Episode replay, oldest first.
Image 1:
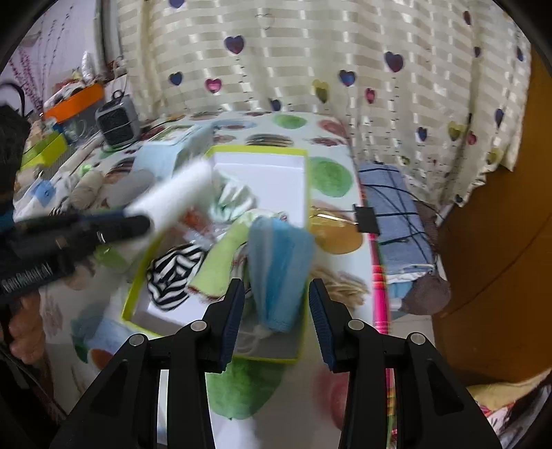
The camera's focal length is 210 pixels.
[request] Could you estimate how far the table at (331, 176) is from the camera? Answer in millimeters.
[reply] 317 millimeters
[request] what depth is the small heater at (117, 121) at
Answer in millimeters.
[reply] 366 millimeters
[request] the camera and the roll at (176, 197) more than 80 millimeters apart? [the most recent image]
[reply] yes
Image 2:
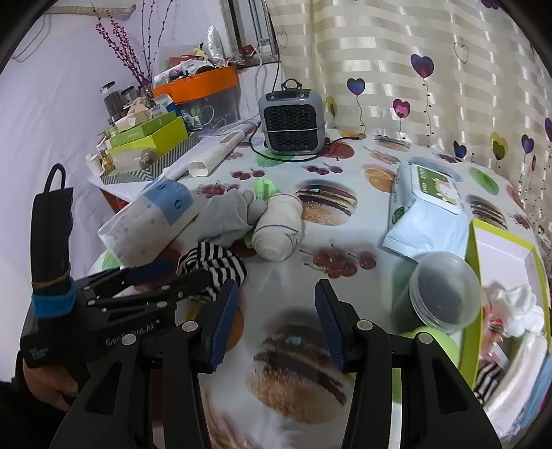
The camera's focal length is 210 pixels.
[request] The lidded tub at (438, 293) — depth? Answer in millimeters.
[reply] 120 millimeters
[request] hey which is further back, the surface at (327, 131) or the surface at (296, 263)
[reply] the surface at (327, 131)
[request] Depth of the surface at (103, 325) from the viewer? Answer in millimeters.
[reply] 81 millimeters
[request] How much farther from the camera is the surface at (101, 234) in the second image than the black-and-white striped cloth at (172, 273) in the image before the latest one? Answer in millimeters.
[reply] 51 millimeters
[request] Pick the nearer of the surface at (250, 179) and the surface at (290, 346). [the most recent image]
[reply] the surface at (290, 346)
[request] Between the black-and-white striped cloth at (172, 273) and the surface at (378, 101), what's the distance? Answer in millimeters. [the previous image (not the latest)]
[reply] 659 millimeters
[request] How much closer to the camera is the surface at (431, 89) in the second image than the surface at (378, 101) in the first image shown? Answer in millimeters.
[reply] 159 millimeters
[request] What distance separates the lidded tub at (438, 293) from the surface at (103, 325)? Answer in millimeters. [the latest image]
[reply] 223 millimeters
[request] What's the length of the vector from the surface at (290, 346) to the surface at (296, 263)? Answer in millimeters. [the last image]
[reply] 92 millimeters
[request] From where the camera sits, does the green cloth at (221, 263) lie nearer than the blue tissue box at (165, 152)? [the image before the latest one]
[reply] yes
